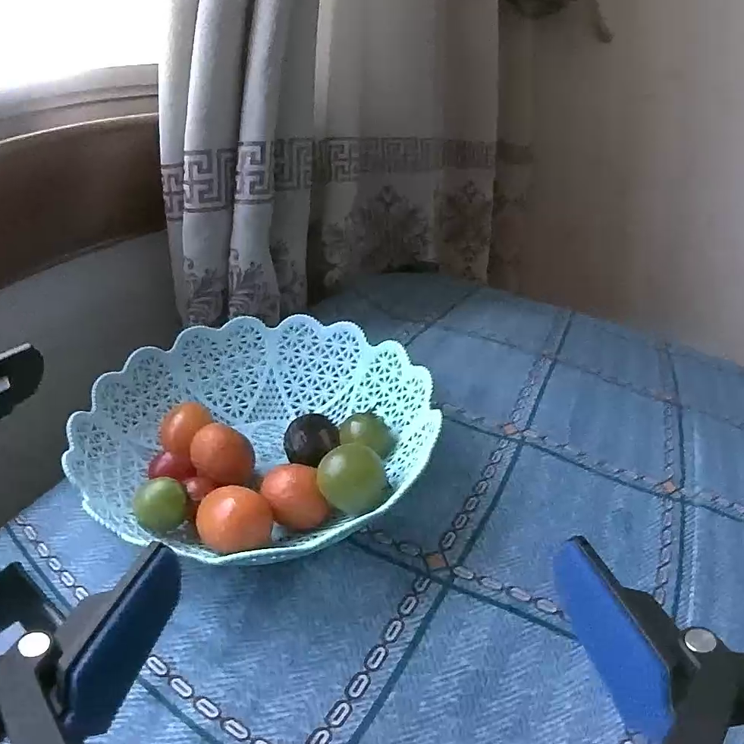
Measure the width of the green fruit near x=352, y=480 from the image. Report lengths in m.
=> 0.032 meters
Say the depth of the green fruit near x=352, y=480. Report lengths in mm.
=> 220 millimeters
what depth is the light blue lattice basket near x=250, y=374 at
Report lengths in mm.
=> 340 millimeters
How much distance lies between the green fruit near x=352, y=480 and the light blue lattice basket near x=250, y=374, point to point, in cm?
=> 15.7 centimeters
